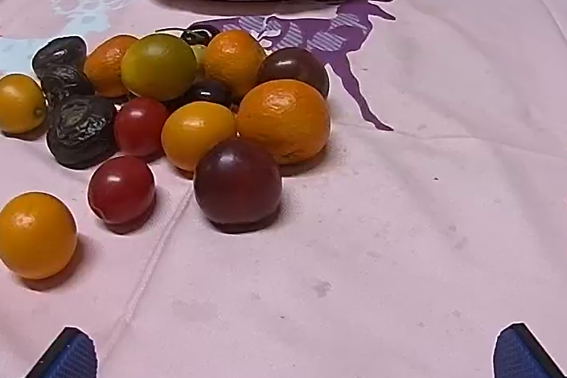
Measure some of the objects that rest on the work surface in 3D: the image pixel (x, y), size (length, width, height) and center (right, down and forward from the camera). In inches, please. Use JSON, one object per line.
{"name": "red cherry tomato", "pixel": [121, 190], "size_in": [1.1, 0.9, 0.9], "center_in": [-2.9, 0.1, 8.5]}

